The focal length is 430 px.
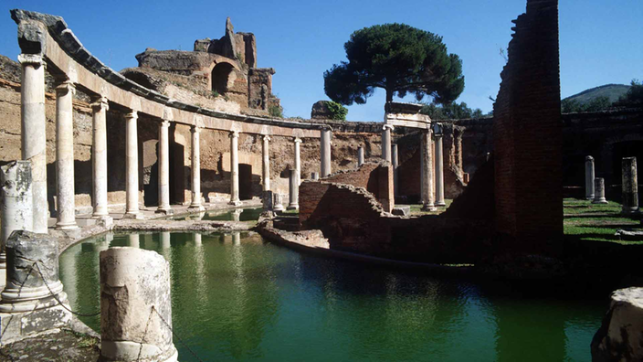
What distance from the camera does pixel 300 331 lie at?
501cm

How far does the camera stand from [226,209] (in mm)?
21609

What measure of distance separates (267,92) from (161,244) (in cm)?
2486

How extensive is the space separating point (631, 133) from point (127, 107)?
27468 millimetres

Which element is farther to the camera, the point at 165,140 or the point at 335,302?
the point at 165,140

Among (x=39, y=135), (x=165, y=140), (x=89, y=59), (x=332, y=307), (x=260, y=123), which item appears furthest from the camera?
(x=260, y=123)

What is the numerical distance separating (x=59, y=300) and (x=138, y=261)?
211 centimetres

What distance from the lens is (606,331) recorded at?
7.78 ft

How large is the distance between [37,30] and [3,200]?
191 inches

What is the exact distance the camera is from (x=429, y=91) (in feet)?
121

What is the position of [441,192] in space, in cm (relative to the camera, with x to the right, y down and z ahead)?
(559, 53, 1998)

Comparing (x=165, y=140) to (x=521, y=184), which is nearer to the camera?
(x=521, y=184)

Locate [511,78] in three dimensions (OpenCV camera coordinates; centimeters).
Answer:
(327, -177, 741)

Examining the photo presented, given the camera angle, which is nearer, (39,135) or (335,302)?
(335,302)

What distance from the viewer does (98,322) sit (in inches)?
209

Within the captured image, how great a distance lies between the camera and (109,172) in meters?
20.1

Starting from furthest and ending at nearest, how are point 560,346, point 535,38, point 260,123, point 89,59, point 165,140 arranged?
point 260,123
point 165,140
point 89,59
point 535,38
point 560,346

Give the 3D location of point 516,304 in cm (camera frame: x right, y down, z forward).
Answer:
(267, 170, 589)

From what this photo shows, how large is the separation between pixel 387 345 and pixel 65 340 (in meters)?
3.30

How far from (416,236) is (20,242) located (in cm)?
730

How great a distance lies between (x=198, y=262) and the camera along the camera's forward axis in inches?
344

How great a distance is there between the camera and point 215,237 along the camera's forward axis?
40.8 ft

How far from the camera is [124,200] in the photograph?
20.8 metres
